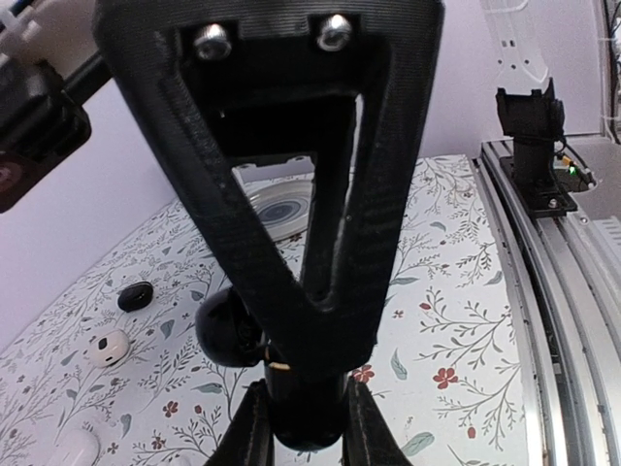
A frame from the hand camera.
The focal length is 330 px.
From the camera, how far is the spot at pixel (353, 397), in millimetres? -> Somewhere near 76 millimetres.
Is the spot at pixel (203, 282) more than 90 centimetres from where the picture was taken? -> no
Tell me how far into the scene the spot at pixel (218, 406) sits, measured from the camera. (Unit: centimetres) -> About 23.9 centimetres.
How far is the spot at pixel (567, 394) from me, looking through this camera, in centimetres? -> That's 16.1 centimetres.
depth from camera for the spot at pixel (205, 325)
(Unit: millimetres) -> 83 millimetres, roughly.
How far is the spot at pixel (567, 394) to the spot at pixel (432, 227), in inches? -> approx 10.1 inches
